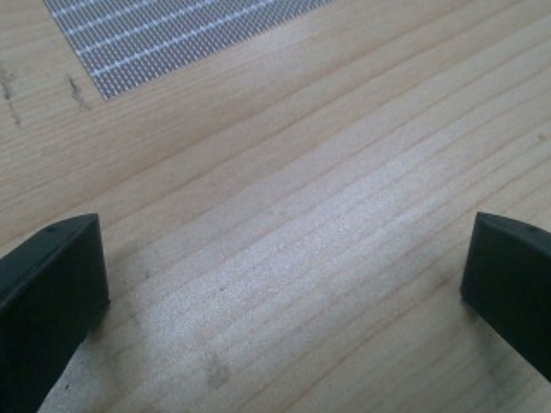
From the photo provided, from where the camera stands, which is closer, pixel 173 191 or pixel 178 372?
pixel 178 372

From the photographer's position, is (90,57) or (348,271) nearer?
(348,271)

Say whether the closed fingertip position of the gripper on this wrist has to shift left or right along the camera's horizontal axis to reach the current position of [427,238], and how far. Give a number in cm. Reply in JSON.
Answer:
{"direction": "right", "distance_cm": 4.3}

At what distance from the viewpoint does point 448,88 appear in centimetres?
13.5

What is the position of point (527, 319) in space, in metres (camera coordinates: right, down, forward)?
(0.048, 0.022, 0.076)

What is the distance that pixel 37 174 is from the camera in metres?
0.110

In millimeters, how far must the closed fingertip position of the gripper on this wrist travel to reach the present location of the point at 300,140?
31

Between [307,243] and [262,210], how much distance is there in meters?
0.016

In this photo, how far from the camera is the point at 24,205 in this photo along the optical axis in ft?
0.347

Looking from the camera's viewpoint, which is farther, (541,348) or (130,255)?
(130,255)

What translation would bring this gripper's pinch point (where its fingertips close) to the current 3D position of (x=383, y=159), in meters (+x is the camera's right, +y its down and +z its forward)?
(0.033, -0.022, 0.007)

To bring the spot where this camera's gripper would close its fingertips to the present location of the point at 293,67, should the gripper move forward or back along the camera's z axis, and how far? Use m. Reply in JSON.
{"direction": "forward", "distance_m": 0.021}

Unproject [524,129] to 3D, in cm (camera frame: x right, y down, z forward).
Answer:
(8.1, -2.5, 12.9)

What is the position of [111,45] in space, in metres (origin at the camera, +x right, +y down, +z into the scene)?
(-0.062, -0.060, 0.135)

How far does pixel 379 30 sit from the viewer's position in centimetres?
14.5

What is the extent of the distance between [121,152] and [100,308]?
5.1 centimetres

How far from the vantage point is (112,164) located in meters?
0.114

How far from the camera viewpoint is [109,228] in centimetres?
10.5

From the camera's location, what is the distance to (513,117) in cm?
13.1

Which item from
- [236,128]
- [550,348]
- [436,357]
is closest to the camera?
[550,348]

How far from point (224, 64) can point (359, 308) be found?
0.094 m

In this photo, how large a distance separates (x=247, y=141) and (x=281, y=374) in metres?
0.069

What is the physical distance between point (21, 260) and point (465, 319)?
4.06 inches

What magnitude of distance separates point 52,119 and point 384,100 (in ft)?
0.370

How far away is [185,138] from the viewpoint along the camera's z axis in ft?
0.392

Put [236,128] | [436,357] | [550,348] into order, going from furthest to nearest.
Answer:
[236,128] → [436,357] → [550,348]

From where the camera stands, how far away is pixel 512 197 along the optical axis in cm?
11.7
